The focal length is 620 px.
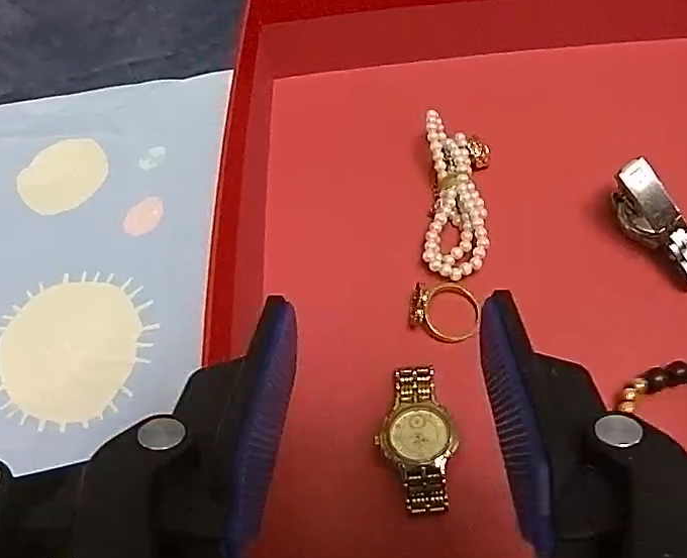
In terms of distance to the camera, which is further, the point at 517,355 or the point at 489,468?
the point at 489,468

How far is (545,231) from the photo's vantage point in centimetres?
21.9

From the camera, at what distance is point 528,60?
26.6 cm

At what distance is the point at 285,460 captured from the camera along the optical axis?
18.6 centimetres

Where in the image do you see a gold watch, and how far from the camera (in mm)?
(420,440), 172 mm

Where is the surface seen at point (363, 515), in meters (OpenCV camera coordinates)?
(0.005, 0.069, 0.174)

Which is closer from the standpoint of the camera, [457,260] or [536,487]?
[536,487]

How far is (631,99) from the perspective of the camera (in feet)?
0.81

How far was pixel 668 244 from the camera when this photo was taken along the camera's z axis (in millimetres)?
193

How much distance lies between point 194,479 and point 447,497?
108mm

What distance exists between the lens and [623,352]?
190 mm

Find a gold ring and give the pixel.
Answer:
(450,311)

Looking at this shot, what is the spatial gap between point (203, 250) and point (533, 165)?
0.13 m

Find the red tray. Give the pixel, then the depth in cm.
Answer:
(235, 190), 19.9 cm

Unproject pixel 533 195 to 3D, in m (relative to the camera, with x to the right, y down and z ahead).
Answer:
(0.072, -0.031, 0.228)

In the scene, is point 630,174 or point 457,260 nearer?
point 630,174

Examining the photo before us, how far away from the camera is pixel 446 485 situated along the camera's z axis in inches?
6.71

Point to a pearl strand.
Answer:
(453,200)

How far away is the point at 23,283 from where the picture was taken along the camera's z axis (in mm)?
233

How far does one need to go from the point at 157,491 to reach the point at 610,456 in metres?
0.06

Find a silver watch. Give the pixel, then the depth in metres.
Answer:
(658, 222), 0.191 metres

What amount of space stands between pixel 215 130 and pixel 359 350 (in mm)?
126
